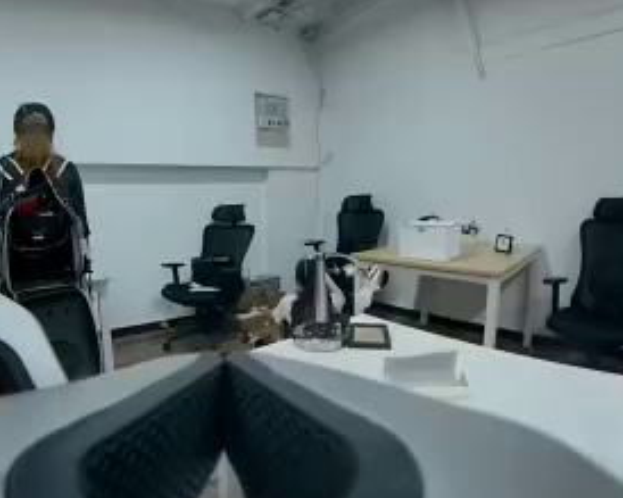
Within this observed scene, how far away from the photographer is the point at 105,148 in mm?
2219

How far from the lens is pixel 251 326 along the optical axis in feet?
9.235

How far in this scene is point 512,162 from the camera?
242.4 centimetres

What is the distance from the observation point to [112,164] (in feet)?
7.580

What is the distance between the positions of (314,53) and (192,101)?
171.2cm

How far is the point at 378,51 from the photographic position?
302.6cm

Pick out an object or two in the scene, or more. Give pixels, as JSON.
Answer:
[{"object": "backpack", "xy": [32, 210]}]

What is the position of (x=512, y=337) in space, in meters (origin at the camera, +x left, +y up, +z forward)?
(-1.538, -0.694, 2.584)

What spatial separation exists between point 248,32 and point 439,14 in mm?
1800

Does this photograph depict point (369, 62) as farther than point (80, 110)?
Yes

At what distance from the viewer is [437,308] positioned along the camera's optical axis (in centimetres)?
301.8

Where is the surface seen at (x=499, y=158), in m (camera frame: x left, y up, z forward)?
(-1.432, 0.629, 2.491)

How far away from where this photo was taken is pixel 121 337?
99.26 inches

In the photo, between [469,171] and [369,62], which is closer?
[469,171]

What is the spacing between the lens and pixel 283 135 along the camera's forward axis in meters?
3.381

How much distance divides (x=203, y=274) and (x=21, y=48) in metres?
2.285

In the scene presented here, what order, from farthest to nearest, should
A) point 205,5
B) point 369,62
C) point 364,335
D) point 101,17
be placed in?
1. point 369,62
2. point 205,5
3. point 101,17
4. point 364,335

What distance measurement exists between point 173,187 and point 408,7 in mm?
2681
